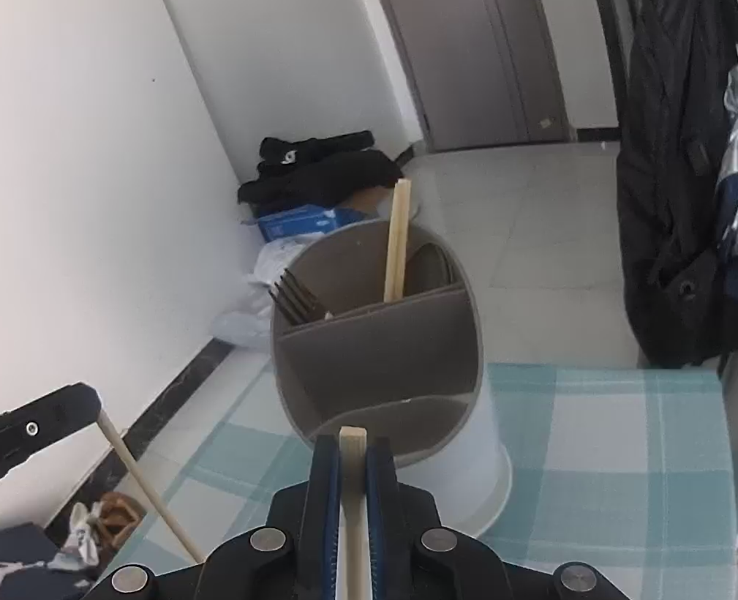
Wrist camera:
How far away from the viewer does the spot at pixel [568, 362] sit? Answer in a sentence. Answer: I'd estimate 36.6 inches.
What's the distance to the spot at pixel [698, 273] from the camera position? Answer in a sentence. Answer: It's roughly 14.1 inches from the lens.
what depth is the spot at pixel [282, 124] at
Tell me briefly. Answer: About 64.7 inches.
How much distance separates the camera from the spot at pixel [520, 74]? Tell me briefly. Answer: Maybe 84.0 inches.
